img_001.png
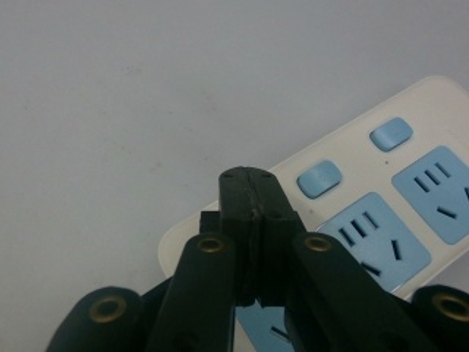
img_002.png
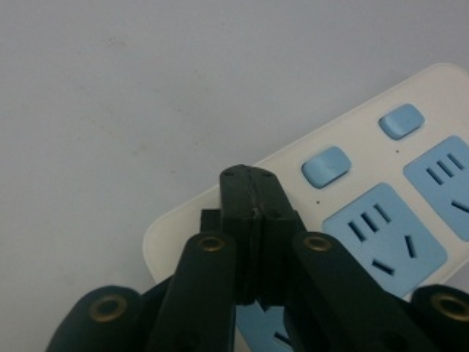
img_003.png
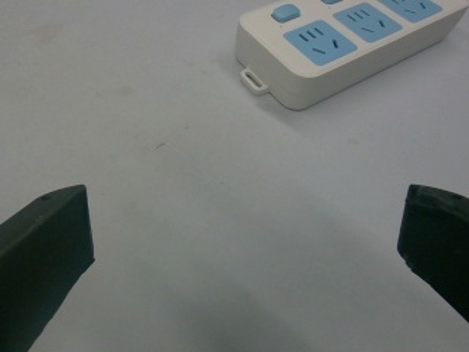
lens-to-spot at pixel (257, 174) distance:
0.178 meters
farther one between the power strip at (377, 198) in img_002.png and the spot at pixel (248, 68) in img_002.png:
the spot at pixel (248, 68) in img_002.png
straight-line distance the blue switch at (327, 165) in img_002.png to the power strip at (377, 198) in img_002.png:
0.022 meters
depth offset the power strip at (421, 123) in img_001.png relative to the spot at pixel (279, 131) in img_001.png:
-0.030 meters
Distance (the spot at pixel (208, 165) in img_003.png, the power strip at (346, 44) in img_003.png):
0.113 meters
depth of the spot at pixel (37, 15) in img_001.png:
0.209 meters
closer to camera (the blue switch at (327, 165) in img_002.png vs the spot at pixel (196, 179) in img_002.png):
the blue switch at (327, 165) in img_002.png
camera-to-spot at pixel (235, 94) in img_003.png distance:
0.209 meters
